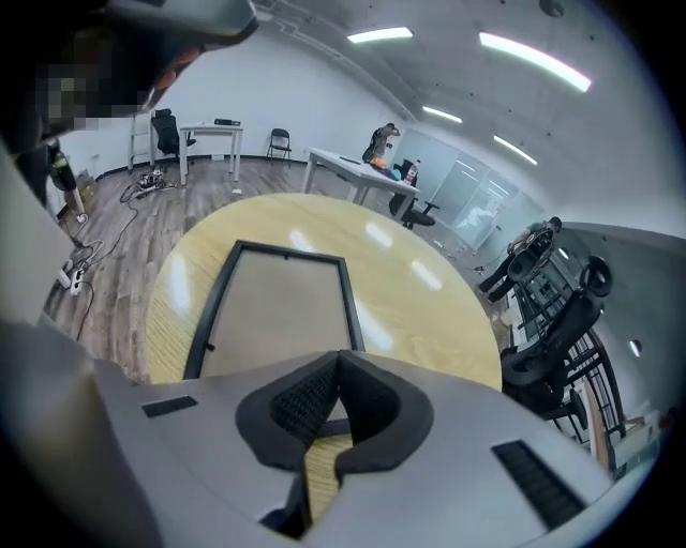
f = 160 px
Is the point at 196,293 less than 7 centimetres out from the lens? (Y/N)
N
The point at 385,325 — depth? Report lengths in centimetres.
20.3 centimetres
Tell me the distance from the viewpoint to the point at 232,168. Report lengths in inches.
83.9 inches
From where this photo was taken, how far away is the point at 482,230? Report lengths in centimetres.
386.9 centimetres
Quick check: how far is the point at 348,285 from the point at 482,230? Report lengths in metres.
5.714 metres
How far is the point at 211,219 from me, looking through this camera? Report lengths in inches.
8.7 inches
